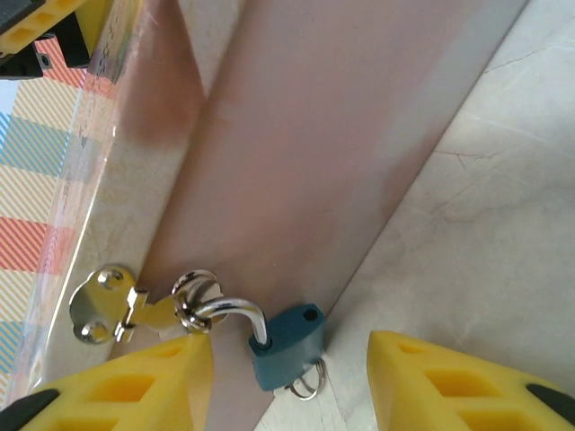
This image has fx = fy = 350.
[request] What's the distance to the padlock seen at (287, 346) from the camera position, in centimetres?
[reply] Looks like 10.9 centimetres.
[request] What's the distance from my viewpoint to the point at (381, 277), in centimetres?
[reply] It's 11.3 centimetres away.
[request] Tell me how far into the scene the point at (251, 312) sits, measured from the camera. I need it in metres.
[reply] 0.100 metres or so.
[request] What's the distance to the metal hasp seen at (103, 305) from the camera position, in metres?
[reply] Roughly 0.083 metres from the viewpoint.
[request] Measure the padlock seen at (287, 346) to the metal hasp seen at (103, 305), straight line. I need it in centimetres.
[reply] Somewhere around 5.5 centimetres.
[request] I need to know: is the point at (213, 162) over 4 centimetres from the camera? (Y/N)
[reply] Y
